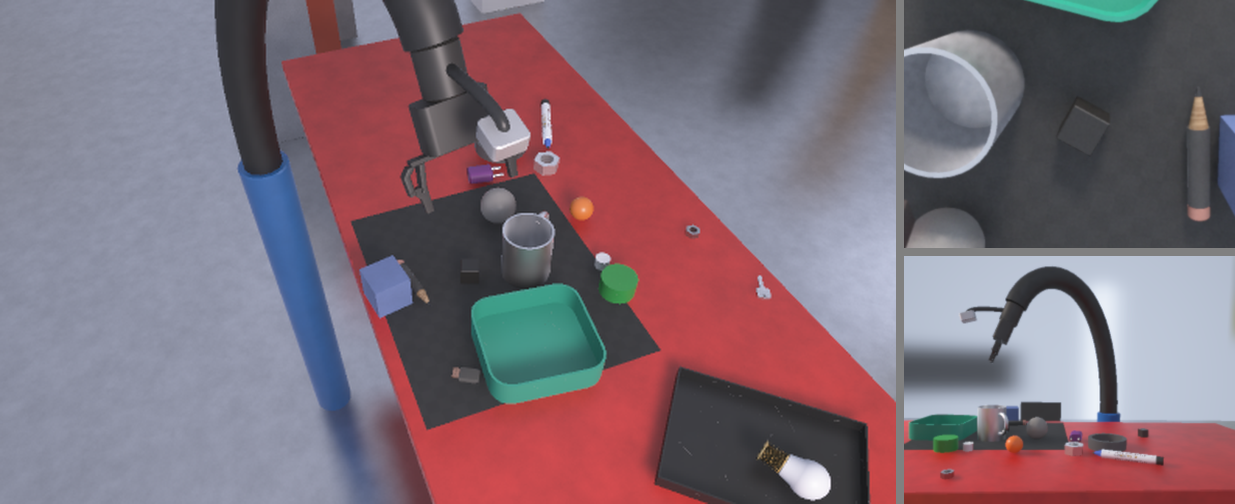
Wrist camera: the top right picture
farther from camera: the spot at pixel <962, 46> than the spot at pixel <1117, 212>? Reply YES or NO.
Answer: NO.
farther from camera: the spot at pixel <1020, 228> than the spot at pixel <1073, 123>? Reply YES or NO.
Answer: YES.
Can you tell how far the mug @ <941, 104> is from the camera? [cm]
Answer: 33 cm.
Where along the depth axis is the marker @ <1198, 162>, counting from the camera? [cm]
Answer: 32 cm.
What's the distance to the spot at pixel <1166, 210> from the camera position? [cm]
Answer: 35 cm.
